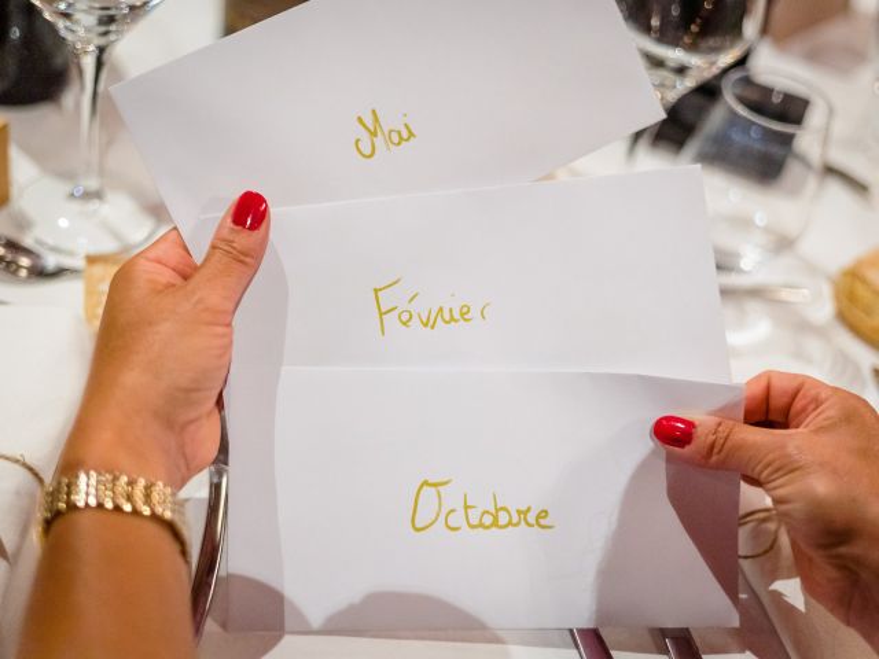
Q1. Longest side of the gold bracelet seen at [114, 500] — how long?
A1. About 6 centimetres.

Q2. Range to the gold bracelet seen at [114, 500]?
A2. About 64 centimetres.

